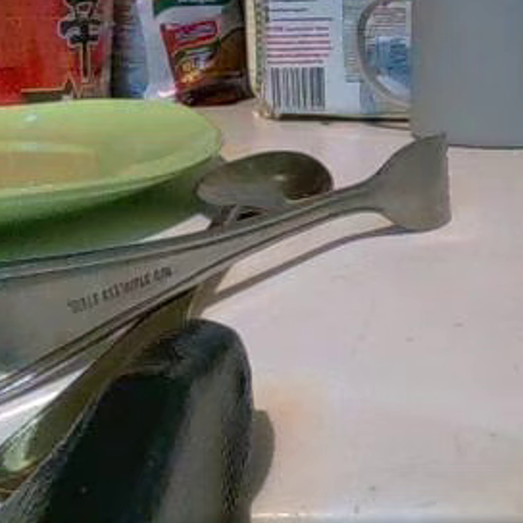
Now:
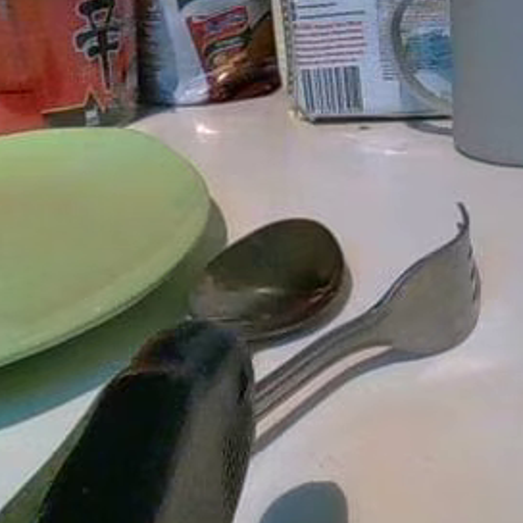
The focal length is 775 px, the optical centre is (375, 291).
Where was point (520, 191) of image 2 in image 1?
[473, 159]
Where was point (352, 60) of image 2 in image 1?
[319, 62]
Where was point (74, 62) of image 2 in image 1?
[56, 47]
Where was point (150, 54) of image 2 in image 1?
[123, 57]
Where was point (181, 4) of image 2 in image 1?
[156, 12]
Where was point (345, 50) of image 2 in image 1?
[312, 53]
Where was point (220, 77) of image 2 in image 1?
[188, 83]
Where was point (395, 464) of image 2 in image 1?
[394, 279]
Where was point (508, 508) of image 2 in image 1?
[494, 297]
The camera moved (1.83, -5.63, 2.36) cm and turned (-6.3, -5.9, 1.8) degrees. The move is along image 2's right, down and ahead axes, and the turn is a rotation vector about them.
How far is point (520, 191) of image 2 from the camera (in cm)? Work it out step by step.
In image 1: (473, 159)
Lens distortion: small
Without the rotation = (473, 159) rotated by (6.3, 5.9, -1.8) degrees = (553, 61)
Disparity in y = 61 − 191 = -130 px
Pixels from centre = 61 − 291 = -230 px
Depth = (focal length × move down − pixels from centre × move ahead) / disparity = (775 × (-5.63) − (-230) × 2.36) / (-130) = (-4363.25 − (-542.8)) / (-130) = -3820.45 / (-130) = 29.4 cm
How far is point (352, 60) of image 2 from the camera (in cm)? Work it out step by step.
In image 1: (319, 62)
Lens distortion: small
Without the rotation = (319, 62) rotated by (6.3, 5.9, -1.8) degrees = (390, -33)
Disparity in y = -33 − 60 = -93 px
Pixels from centre = -33 − 291 = -324 px
Depth = (focal length × move down − pixels from centre × move ahead) / disparity = (775 × (-5.63) − (-324) × 2.36) / (-93) = (-4363.25 − (-764.64)) / (-93) = -3598.61 / (-93) = 38.7 cm
